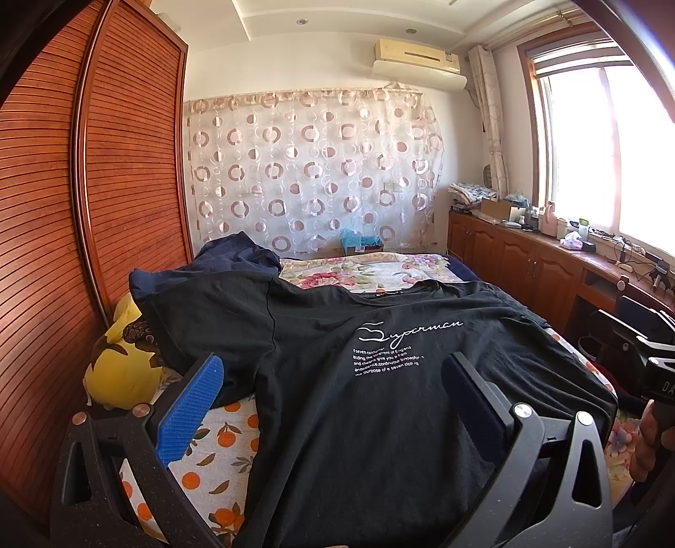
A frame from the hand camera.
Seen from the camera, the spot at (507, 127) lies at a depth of 1.5 meters.
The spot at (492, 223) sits 1.6 meters from the camera.
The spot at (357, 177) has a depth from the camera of 2.0 meters.
